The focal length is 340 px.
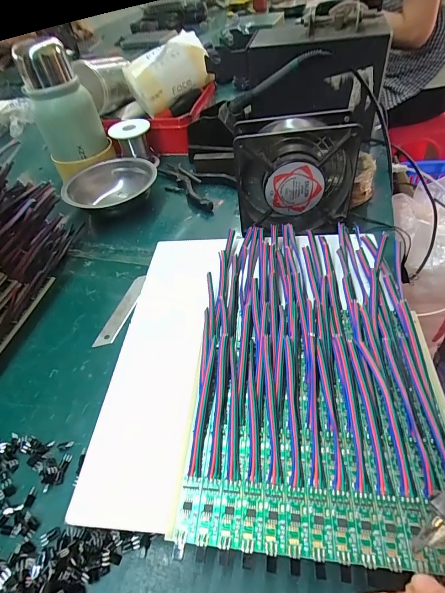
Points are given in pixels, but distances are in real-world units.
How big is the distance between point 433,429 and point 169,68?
613 mm

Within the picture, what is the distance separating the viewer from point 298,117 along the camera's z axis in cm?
33.4

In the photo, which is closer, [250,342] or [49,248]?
[250,342]

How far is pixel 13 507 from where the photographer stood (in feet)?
0.769

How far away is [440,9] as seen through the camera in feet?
3.212

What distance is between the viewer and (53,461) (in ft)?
0.828

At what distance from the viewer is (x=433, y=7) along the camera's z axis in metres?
0.970

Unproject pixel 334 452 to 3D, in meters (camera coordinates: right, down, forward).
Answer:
(0.068, 0.094, 0.205)

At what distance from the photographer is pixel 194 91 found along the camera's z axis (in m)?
0.603

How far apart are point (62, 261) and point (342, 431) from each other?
358mm

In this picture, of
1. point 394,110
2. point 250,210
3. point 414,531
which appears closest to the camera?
point 414,531

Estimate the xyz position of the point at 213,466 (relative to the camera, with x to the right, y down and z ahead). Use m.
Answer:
(-0.005, 0.104, 0.207)

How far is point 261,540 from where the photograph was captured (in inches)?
7.07

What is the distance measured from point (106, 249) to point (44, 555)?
30.6 cm

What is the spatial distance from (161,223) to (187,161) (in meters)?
0.147

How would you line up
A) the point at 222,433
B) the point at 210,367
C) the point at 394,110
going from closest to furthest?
the point at 222,433
the point at 210,367
the point at 394,110

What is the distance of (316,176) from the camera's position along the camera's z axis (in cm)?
34.4

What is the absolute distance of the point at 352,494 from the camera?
0.189 m

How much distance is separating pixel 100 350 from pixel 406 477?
0.853ft

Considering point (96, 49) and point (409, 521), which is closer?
point (409, 521)

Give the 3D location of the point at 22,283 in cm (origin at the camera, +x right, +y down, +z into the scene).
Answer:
(-22.1, -1.5, 37.3)

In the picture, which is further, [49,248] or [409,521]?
[49,248]

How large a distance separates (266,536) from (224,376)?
9.9cm
